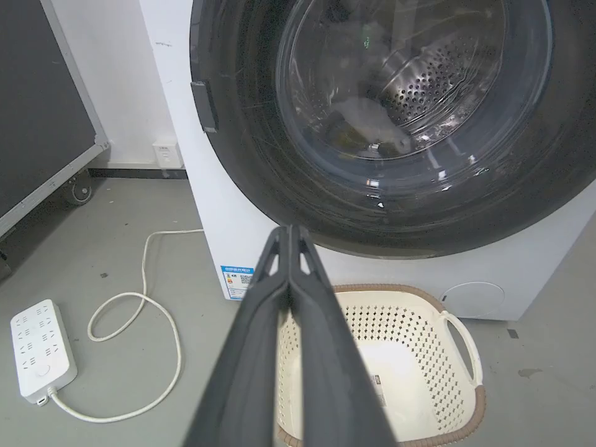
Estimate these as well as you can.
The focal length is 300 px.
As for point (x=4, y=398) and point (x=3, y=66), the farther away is point (x=3, y=66).
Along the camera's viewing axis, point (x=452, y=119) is 0.422 m out.
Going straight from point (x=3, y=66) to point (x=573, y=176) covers 1.225 m.
